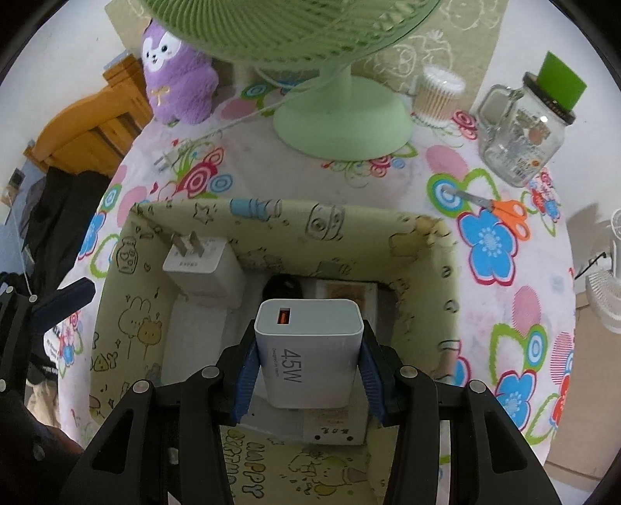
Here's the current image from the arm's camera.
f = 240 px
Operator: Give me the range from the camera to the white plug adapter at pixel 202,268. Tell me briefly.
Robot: Around 4.8 inches.
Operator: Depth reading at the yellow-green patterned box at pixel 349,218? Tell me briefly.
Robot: About 4.1 inches.
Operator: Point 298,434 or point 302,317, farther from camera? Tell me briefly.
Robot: I think point 298,434.
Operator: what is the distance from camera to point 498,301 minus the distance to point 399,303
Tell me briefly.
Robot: Depth difference is 0.9 inches.
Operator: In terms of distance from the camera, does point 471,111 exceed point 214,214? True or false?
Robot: True.
